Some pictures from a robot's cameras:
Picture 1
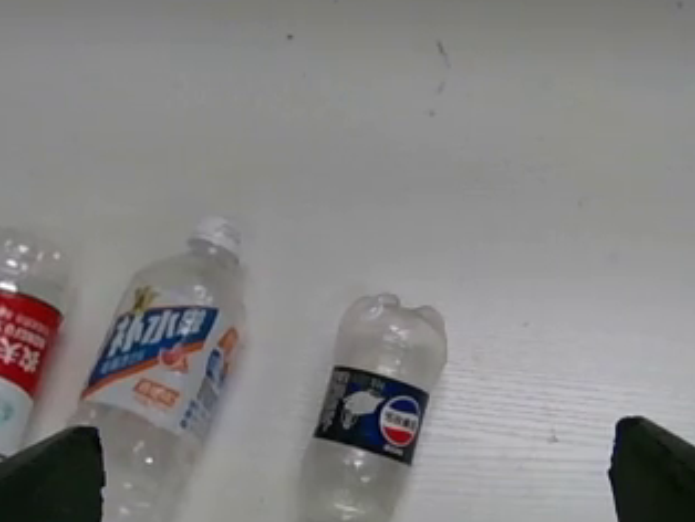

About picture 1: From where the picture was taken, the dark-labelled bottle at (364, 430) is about 450 mm away.
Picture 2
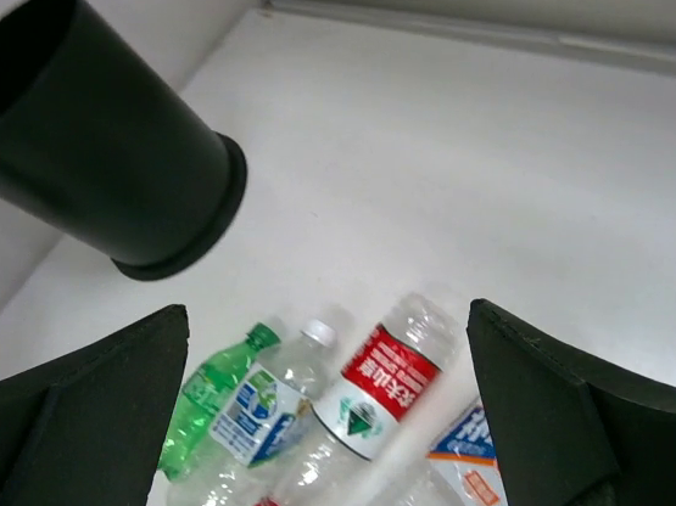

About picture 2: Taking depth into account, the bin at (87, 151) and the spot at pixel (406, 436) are 386 mm apart.
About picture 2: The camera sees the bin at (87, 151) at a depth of 451 mm.
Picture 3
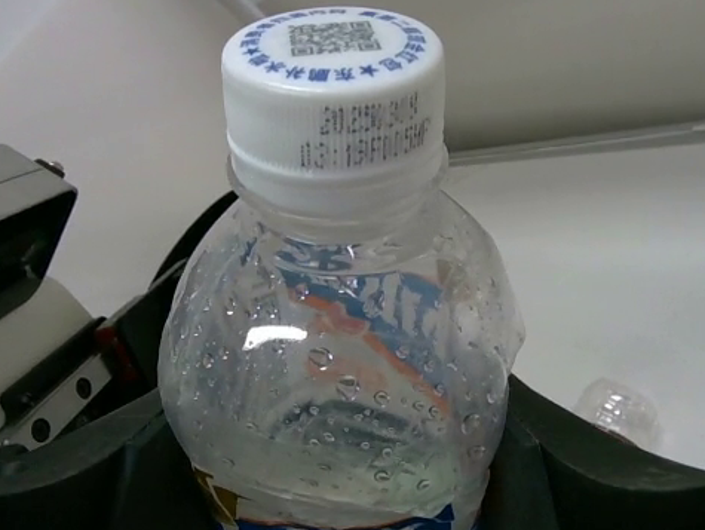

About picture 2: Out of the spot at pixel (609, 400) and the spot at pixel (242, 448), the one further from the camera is the spot at pixel (242, 448).
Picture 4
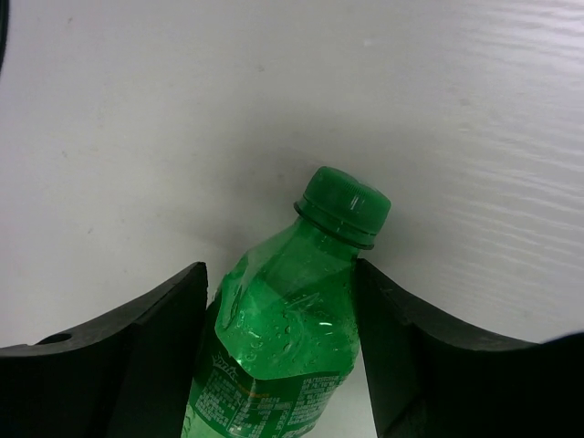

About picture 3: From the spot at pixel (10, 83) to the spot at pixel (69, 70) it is 76 mm.
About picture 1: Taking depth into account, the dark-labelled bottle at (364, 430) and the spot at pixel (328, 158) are 206 mm apart.
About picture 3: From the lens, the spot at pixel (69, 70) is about 807 mm away.
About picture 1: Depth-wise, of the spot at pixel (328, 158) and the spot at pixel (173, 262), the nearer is the spot at pixel (173, 262).
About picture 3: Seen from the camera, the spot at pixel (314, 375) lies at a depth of 81 mm.
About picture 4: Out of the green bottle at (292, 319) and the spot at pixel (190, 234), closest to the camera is the green bottle at (292, 319).
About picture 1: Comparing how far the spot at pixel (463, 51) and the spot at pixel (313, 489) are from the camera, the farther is the spot at pixel (463, 51).
